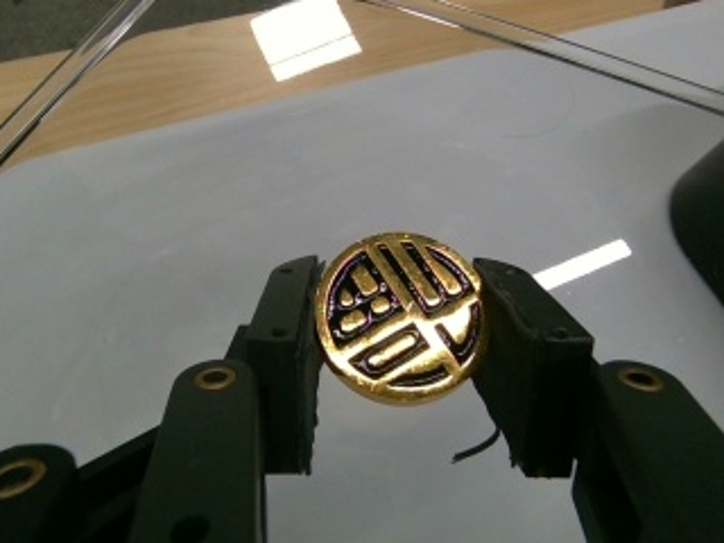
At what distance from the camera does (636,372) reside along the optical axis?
0.072 meters

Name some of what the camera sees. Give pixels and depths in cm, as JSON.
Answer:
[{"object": "round gold knob", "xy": [401, 315], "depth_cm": 9.1}]

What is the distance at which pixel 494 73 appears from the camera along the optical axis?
28.0 cm

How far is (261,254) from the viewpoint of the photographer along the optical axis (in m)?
0.215

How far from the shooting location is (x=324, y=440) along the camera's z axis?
7.26 inches

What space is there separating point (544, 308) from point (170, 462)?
6.1 centimetres

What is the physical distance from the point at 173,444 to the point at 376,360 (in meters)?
0.038

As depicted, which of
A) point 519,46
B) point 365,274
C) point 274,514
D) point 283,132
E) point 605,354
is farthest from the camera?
point 519,46

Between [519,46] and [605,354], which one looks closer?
[605,354]

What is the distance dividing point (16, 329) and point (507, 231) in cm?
21.4

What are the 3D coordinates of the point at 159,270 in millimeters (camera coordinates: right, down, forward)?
(-86, 0, 206)

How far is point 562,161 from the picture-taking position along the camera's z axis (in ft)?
0.842

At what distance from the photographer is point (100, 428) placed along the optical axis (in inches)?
6.97

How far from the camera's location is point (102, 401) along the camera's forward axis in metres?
0.181

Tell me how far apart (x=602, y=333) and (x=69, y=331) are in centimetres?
22.3

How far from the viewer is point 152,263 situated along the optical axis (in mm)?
207

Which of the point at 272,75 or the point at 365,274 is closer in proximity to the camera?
the point at 365,274

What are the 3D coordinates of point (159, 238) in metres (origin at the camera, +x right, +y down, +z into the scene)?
(-0.089, -0.014, 0.213)
